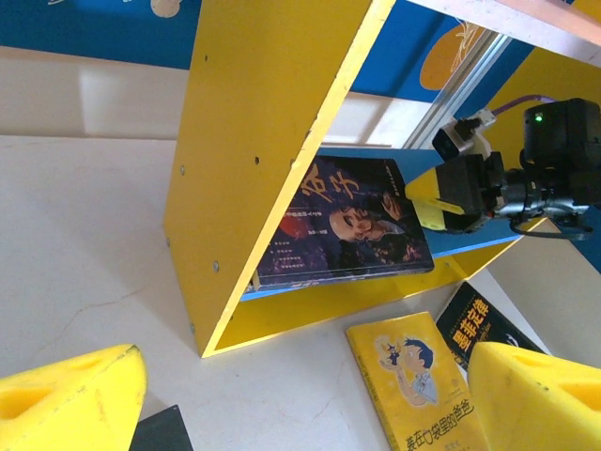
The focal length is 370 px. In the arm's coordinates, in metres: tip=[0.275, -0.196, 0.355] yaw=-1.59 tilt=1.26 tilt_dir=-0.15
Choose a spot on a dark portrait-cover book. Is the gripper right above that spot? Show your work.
Dark portrait-cover book: pixel (349, 225)
Going straight down, the gripper lands: below the image
Error right in the image ~ 0.111 m
Error up in the image ~ 0.229 m
Image right, in the arm's axes = (cos(yaw), sin(yaw)) = (cos(-1.59), sin(-1.59)) = (-0.019, -1.000)
Image up, in the arm's axes = (-sin(yaw), cos(yaw)) = (1.000, -0.019)
Move = error right * image right + error up * image up = 0.111 * (-0.019, -1.000) + 0.229 * (1.000, -0.019) = (0.227, -0.115) m
Goal = tip + move = (0.275, -0.196) + (0.227, -0.115) = (0.502, -0.311) m
Length of the move = sqrt(0.227**2 + (-0.115)**2) = 0.254 m
Lined up (within 0.02 m)? 0.254 >= 0.02, so no
